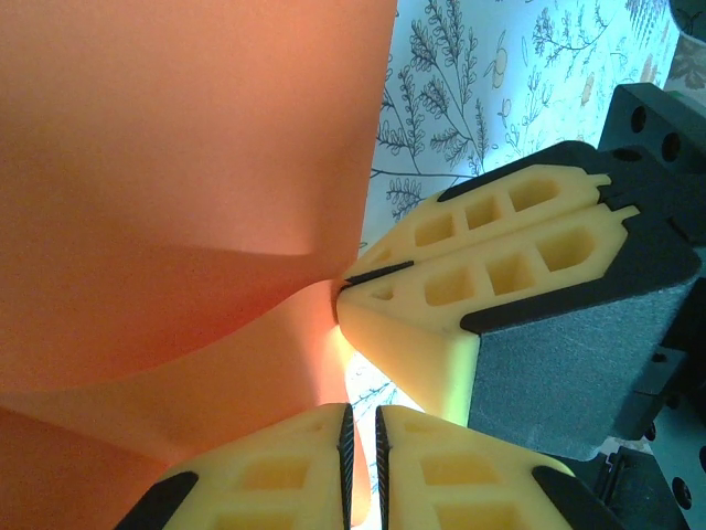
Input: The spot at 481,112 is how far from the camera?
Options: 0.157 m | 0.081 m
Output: 0.157 m
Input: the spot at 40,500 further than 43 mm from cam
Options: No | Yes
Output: Yes
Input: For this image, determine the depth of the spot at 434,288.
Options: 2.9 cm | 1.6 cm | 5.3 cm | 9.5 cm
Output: 9.5 cm
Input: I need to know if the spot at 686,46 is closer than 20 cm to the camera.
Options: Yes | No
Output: No
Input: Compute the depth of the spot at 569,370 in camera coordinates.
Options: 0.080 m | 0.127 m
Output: 0.080 m
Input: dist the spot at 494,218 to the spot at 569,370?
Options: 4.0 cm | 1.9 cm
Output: 4.0 cm
